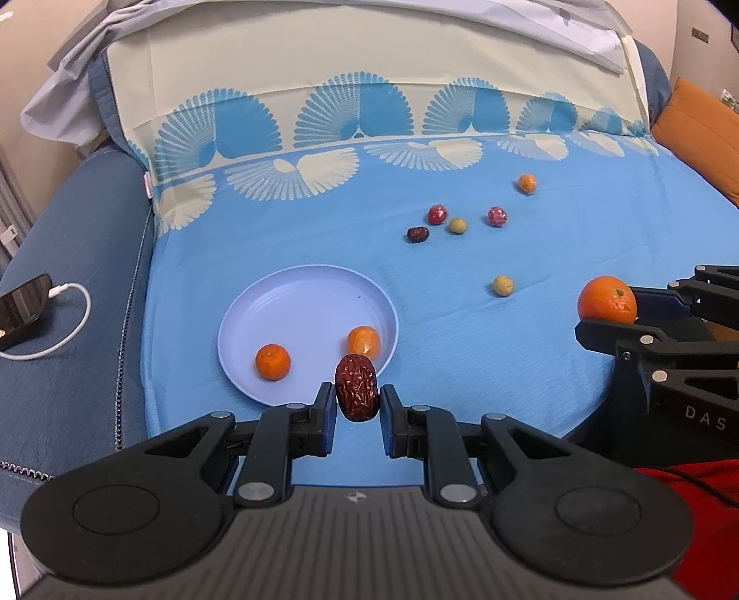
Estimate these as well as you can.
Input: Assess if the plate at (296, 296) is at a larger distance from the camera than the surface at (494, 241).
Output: no
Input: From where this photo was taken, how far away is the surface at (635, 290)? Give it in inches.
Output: 6.1 in
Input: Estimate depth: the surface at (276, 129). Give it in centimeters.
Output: 61.9 cm
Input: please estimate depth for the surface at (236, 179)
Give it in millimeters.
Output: 629 mm
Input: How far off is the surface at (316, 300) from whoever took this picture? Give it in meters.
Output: 0.416 m
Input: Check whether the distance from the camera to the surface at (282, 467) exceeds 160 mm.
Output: no
